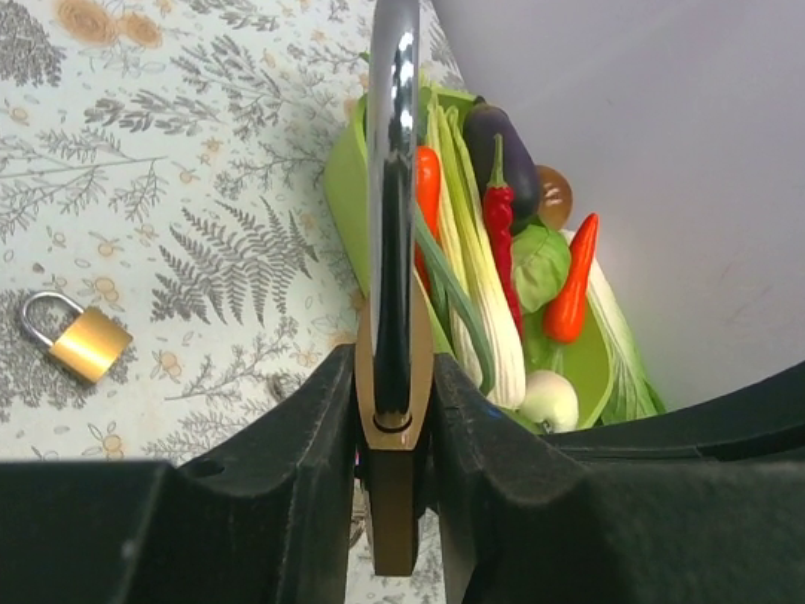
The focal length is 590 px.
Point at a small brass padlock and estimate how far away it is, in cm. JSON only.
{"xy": [92, 341], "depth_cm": 32.8}
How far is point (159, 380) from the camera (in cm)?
36.1
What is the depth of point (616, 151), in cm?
72.0
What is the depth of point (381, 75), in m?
0.09
